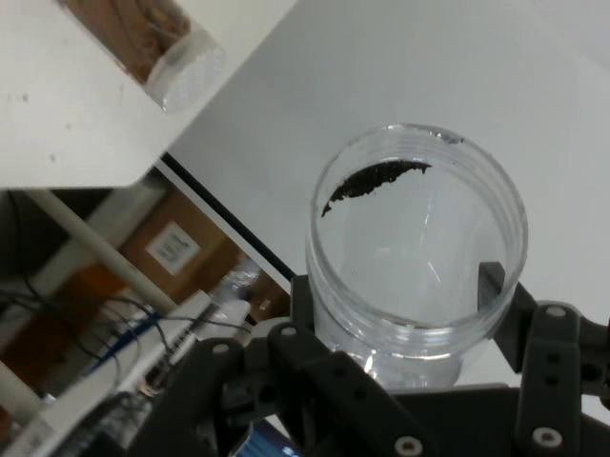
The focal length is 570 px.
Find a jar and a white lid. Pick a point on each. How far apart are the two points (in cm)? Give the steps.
Jar: pixel (157, 43), depth ≈ 39.8 cm
White lid: pixel (181, 76), depth ≈ 40.1 cm
Offset across the image ≈ 2.7 cm
Depth offset = 40.1 − 39.8 = 0.3 cm
Straight-line distance = √(offset across the image² + depth offset²) = √(2.7² + 0.3²) = 2.7 cm
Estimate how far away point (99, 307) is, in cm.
131.4
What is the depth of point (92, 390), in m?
0.856
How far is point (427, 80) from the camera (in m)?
1.135
